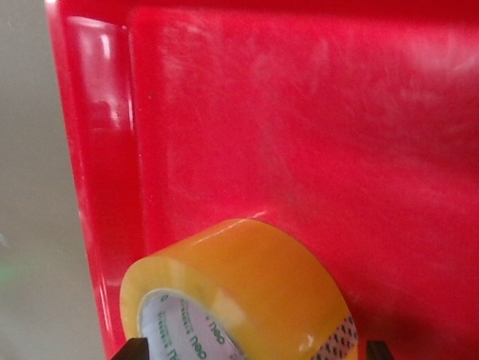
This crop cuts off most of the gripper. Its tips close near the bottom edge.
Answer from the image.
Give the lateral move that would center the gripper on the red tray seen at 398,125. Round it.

right 0.05 m

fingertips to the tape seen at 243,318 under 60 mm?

yes

